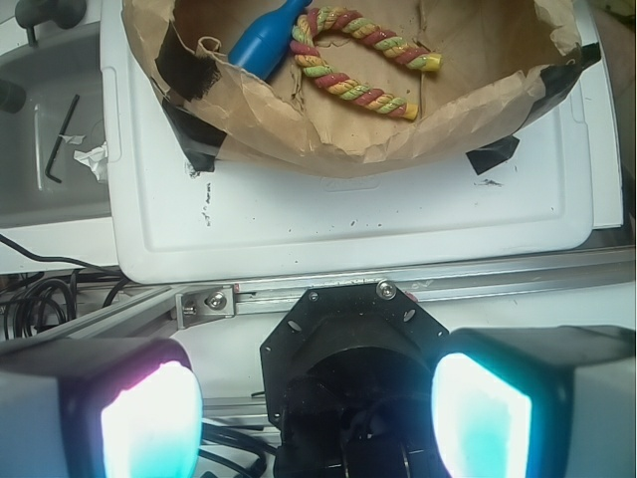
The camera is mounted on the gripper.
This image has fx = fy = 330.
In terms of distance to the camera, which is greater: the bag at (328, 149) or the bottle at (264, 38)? the bottle
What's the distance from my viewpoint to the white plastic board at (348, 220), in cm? 27.5 centimeters
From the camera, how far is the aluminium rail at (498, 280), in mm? 266 millimeters
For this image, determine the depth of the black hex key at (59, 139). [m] 0.297 meters
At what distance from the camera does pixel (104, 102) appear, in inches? 11.4 inches
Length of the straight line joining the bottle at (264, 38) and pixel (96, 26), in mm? 186 millimeters
